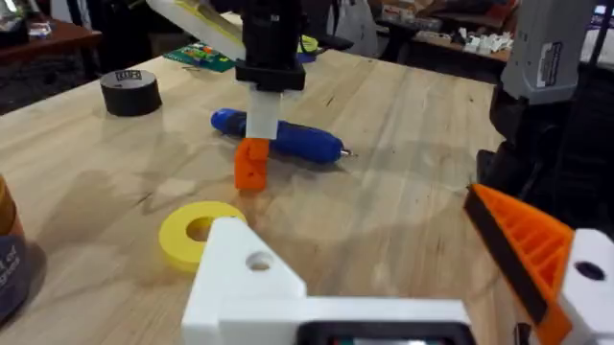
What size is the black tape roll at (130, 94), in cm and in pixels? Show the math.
Physical size: about 7.9 cm
Opposite edges: (105, 98), (156, 86)
Apparent size = sqrt((156 - 105)^2 + (98 - 86)^2) = 52 px
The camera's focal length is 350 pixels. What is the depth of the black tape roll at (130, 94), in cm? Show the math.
Depth = focal length * physical size / apparent size = 350 * 7.9 / 52 = 53.2 cm
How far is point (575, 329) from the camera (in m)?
0.121
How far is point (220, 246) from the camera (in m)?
0.136
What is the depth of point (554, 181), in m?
0.378
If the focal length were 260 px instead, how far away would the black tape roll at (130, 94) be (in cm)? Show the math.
Depth = focal length * physical size / apparent size = 260 * 7.9 / 52 = 39.5 cm
